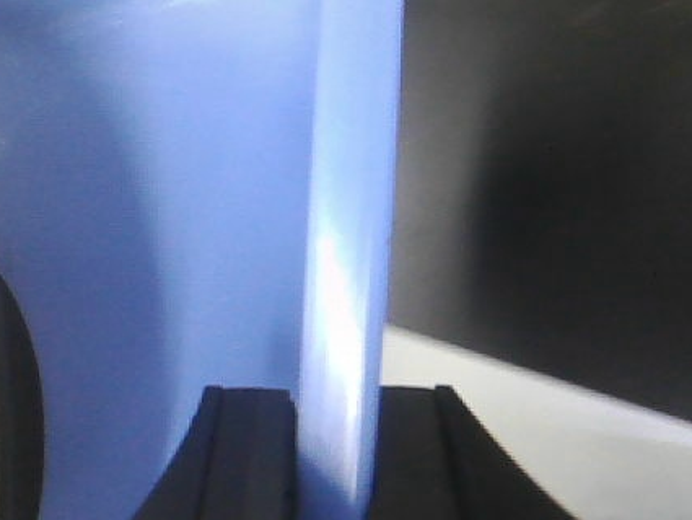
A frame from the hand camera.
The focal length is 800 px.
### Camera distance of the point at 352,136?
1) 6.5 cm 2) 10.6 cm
2) 10.6 cm

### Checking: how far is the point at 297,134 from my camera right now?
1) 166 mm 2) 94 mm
1) 166 mm

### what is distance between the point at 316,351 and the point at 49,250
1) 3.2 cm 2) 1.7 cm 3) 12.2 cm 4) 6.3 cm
3) 12.2 cm

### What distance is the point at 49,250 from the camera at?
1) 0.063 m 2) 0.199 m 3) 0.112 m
2) 0.199 m

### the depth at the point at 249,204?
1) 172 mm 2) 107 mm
1) 172 mm

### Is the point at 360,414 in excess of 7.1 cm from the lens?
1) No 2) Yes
2) Yes

